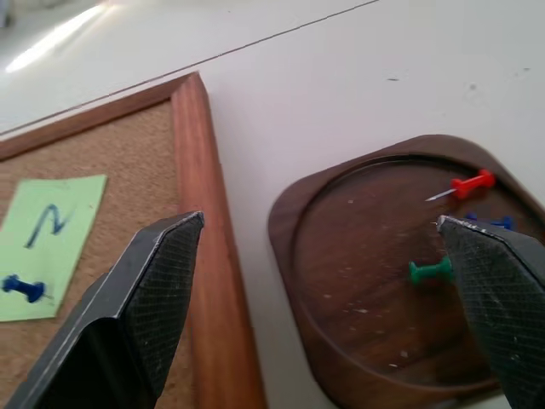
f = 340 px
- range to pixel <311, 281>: 12 centimetres.
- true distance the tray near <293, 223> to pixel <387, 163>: 5 centimetres.
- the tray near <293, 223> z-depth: 13 centimetres.
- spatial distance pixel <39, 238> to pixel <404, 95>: 19 centimetres.
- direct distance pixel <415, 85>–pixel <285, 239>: 11 centimetres.
